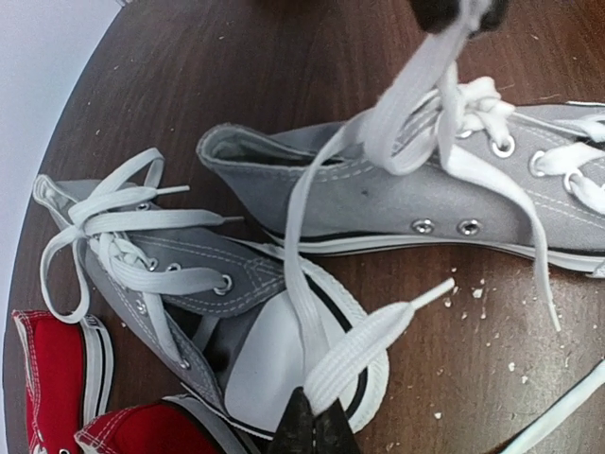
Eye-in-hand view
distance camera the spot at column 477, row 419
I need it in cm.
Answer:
11.9 centimeters.
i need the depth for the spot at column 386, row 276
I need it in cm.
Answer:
15.3 centimeters.
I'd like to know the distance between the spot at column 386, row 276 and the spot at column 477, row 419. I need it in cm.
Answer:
8.6 centimeters.
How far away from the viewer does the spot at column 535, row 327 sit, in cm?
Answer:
12.2 centimeters.
